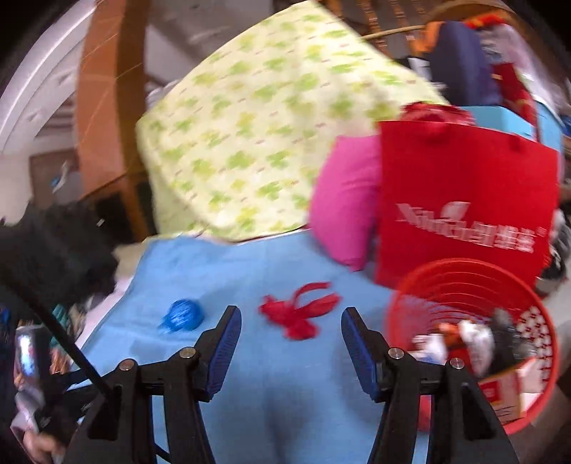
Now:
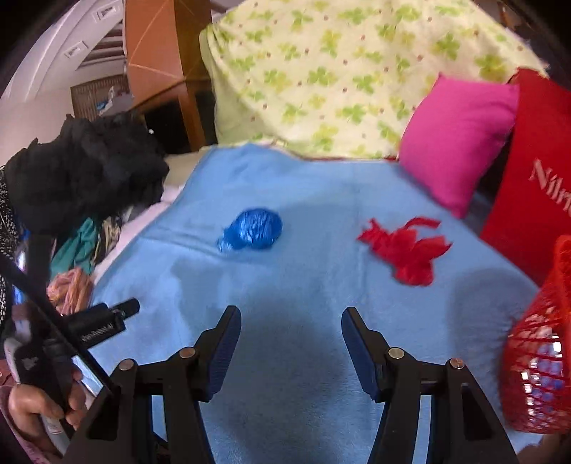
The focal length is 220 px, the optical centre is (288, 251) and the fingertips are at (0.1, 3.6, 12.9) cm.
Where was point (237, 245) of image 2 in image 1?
[174, 328]
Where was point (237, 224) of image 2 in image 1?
[171, 312]
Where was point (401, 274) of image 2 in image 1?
[288, 334]
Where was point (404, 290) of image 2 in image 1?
[294, 345]
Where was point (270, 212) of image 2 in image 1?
[192, 302]
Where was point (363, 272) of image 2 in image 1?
[262, 337]
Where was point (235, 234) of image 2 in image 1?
[170, 320]
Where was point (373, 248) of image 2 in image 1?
[270, 318]
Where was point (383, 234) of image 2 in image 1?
[275, 305]
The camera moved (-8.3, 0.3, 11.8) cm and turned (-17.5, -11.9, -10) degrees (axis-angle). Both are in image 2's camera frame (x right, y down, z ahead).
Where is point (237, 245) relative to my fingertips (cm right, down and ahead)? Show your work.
In image 1: (174, 328)
Lens distortion: too large to triangulate
Depth by eye ≈ 33.1 cm
Right of the camera ≈ -7.8 cm
Down from the camera ≈ -1.0 cm
From the fingertips = (right, down, depth) - fingertips = (-7.8, -1.0, 33.1) - (0.1, 3.6, 12.9) = (-7.9, -4.6, 20.2) cm
Between the fingers? no
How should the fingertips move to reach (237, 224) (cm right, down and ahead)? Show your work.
In image 1: (171, 312)
Lens distortion: too large to triangulate
Depth by eye ≈ 33.4 cm
Right of the camera ≈ -8.1 cm
Down from the camera ≈ -4.2 cm
From the fingertips = (right, down, depth) - fingertips = (-8.1, -4.2, 33.4) - (0.1, 3.6, 12.9) = (-8.2, -7.8, 20.5) cm
Between the fingers? no
